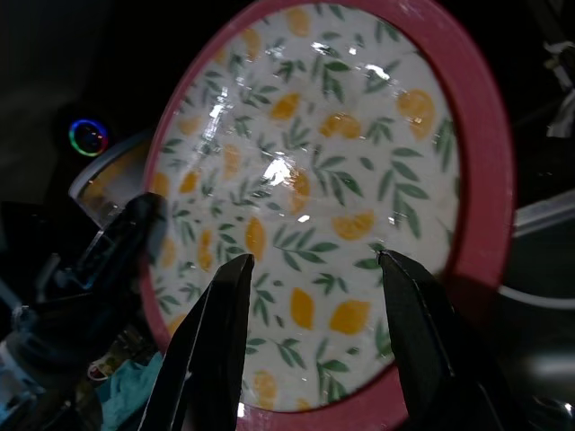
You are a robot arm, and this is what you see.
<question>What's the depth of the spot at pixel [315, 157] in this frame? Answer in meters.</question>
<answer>Approximately 0.175 meters.</answer>
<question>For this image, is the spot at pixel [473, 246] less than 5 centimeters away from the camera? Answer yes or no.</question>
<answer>No</answer>
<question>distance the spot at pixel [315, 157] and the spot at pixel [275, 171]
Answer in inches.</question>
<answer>Just about 1.0 inches.</answer>
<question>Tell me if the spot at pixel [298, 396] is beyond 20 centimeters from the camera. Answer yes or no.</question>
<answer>No</answer>
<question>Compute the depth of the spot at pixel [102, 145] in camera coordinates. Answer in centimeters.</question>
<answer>It's 72.2 centimeters away.</answer>
